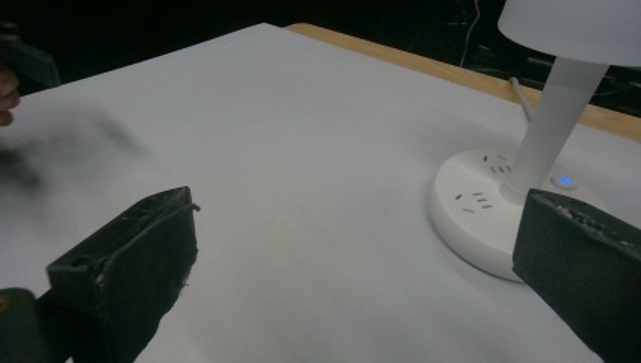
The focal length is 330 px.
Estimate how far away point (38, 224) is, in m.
0.26
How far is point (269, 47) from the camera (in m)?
0.54
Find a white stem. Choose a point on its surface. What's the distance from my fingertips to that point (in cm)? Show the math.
Where the fingertips would meet: at (345, 200), depth ≈ 11.2 cm
White stem: at (575, 77), depth ≈ 17.1 cm
Ahead = object depth − fingertip depth = 17.1 − 11.2 = 5.9 cm
Right of the fingertips ≈ 12.5 cm
Down from the fingertips ≈ -6.1 cm
Straight-line distance = √(ahead² + right² + down²) = √(5.9² + 12.5² + (-6.1)²) = 15.1 cm
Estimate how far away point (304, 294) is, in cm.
21.5
